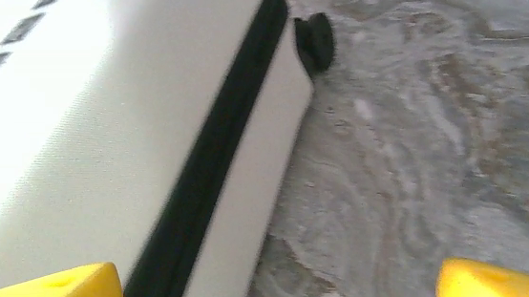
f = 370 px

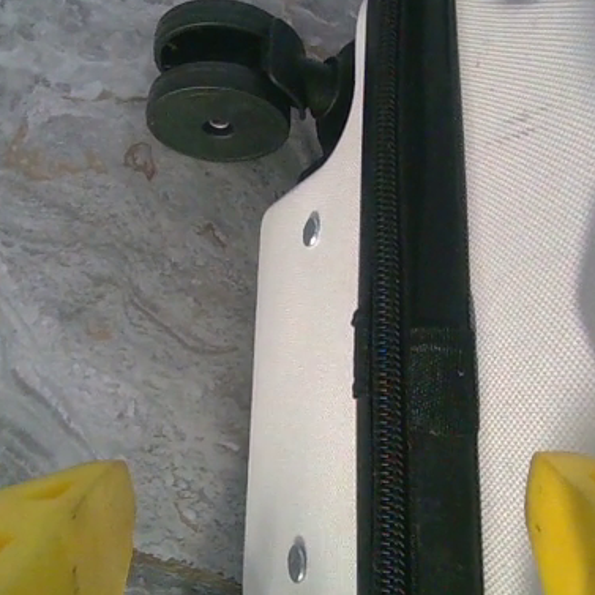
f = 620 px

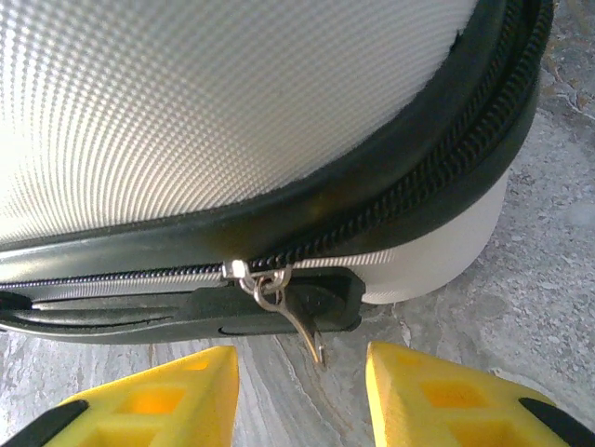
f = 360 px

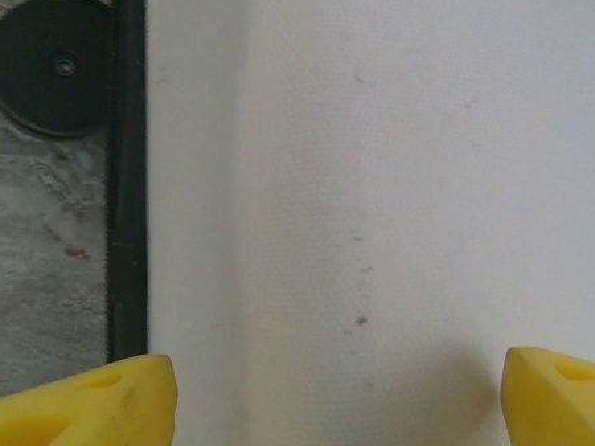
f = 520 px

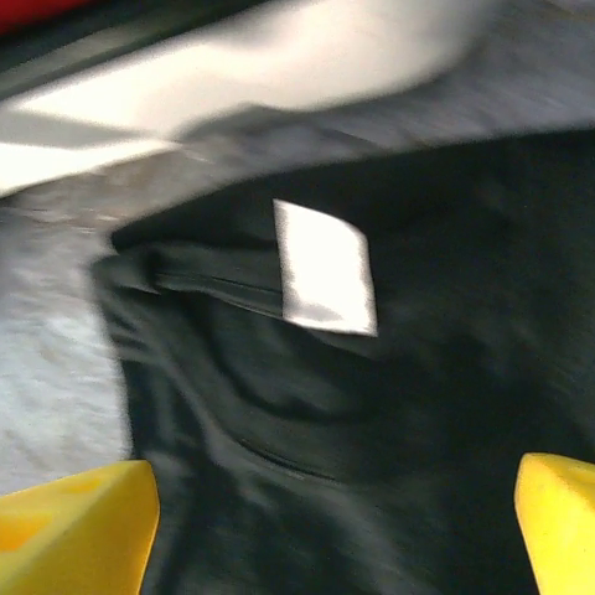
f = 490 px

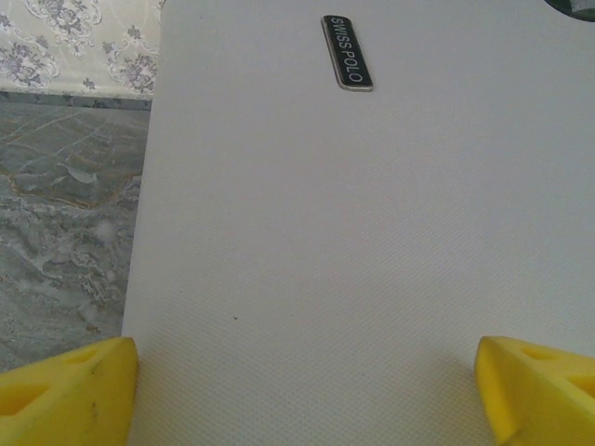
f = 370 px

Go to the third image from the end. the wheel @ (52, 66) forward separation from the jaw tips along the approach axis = 14.5 centimeters
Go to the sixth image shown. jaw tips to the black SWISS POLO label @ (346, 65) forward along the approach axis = 10.0 centimeters
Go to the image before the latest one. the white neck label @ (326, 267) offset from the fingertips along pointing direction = 9.6 centimeters
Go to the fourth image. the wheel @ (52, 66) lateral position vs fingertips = Left by 11.8 centimeters
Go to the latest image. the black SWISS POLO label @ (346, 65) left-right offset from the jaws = Right by 1.7 centimeters
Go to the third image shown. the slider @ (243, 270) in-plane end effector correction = Left by 1.2 centimeters, then up by 3.3 centimeters
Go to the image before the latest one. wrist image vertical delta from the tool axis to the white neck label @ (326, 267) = Up by 0.6 centimeters
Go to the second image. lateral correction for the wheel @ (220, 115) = Left
